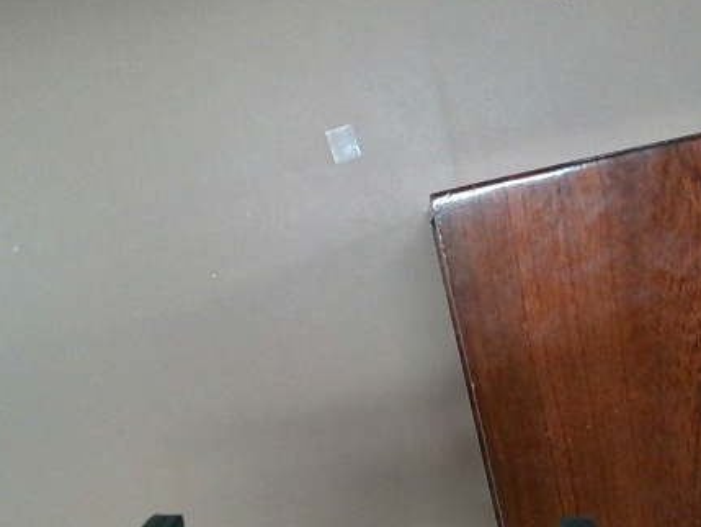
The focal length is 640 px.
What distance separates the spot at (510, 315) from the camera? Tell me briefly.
The spot at (510, 315) sits 14.0 in from the camera.

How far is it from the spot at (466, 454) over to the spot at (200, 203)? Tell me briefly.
The spot at (466, 454) and the spot at (200, 203) sit about 13.1 in from each other.

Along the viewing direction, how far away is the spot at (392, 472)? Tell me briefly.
Seen from the camera, the spot at (392, 472) lies at a depth of 22.6 in.

